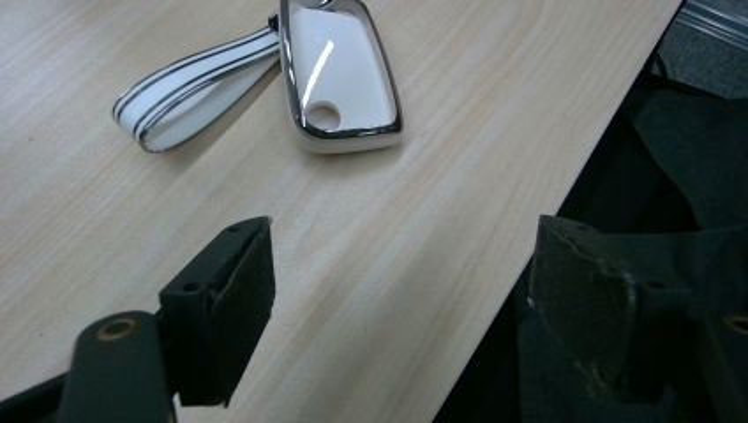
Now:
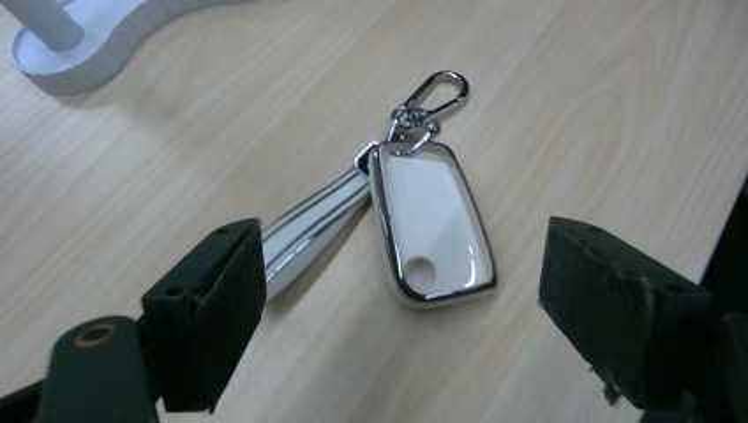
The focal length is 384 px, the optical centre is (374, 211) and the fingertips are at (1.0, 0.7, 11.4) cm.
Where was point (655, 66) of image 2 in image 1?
out of view
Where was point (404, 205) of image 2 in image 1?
[311, 53]
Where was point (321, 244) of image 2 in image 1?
[227, 96]
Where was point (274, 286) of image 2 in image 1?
[177, 133]
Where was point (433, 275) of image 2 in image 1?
[338, 120]
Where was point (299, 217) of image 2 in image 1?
[200, 62]
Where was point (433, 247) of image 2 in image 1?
[338, 94]
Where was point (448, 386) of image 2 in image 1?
[349, 229]
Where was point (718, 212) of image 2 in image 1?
[624, 79]
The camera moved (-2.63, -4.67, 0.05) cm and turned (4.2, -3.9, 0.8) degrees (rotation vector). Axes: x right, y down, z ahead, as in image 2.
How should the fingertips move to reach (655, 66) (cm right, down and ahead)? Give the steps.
Match in image 1: out of view, so can't triangulate
Estimated depth ≈ 19.2 cm
Right of the camera ≈ 14.2 cm
Down from the camera ≈ -7.4 cm
From the fingertips = (right, down, depth) − fingertips = (14.2, -7.4, 19.2) − (1.0, 0.7, 11.4) = (13.2, -8.1, 7.8) cm
Between the fingers? no
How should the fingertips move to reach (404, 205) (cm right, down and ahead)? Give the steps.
Match in image 1: (311, 53)
Lens distortion: small
With the camera's turn undone = (311, 53) rotated by (-4.2, 3.9, -0.8) degrees = (337, 87)
Disparity in y = 87 − 205 = -118 px
Pixels from centre = 87 − 211 = -124 px
Depth = (focal length × move down − pixels from centre × move ahead) ÷ disparity = (384 × (-4.67) − (-124) × 0.05) ÷ (-118) = (-1793.28 − (-6.2)) ÷ (-118) = -1787.08 ÷ (-118) = 15.1 cm
Right of the camera = (x − centre x) × depth ÷ focal length = (404 − 374) × 15.1 ÷ 384 = 1.2 cm
Down from the camera = (y − centre y) × depth ÷ focal length = (205 − 211) × 15.1 ÷ 384 = -0.2 cm
From the fingertips = (right, down, depth) − fingertips = (1.2, -0.2, 15.1) − (1.0, 0.7, 11.4) = (0.2, -0.9, 3.7) cm
Between the fingers? no
